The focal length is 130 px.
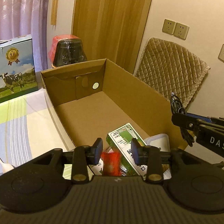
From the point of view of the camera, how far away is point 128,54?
0.788 metres

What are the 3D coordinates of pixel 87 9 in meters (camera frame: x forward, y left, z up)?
(0.440, 0.118, 0.465)

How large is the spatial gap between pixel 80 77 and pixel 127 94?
0.144m

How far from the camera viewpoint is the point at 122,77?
0.347 meters

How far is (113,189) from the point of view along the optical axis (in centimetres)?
5.3

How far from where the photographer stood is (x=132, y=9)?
558mm

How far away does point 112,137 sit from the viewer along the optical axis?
0.768 ft

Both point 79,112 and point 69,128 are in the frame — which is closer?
point 69,128

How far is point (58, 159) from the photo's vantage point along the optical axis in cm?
7.9

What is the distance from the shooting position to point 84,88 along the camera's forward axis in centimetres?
39.5

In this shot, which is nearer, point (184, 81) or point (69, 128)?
point (69, 128)

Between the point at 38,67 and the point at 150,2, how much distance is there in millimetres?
1165

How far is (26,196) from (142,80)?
2.719 feet

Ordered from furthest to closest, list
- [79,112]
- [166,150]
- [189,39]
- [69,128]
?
[189,39] > [79,112] > [69,128] > [166,150]

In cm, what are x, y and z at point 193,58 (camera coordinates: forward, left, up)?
(50.0, -39.5, 26.1)

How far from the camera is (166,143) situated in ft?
0.869

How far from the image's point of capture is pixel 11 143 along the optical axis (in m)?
0.251

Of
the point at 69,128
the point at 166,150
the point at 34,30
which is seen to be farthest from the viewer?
the point at 34,30

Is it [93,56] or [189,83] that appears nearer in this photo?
[189,83]

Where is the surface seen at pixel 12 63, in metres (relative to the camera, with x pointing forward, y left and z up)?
(0.288, 0.311, 0.146)

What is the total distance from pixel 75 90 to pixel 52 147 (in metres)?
0.182

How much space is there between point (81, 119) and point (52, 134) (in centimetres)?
9.0

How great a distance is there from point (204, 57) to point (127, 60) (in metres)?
0.497
